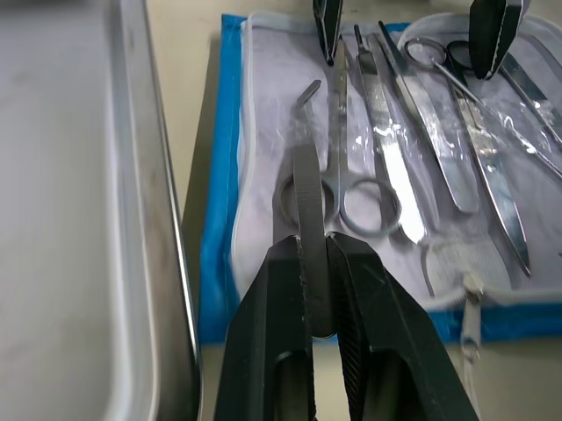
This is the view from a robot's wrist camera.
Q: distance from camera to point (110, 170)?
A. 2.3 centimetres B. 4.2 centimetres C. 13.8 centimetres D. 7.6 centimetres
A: C
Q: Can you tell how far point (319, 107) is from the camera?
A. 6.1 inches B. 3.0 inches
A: A
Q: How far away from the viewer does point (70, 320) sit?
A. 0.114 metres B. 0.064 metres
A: A
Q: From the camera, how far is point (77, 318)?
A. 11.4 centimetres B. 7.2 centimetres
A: A
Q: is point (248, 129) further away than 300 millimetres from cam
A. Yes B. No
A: B
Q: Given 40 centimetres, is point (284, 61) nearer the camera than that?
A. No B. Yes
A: B
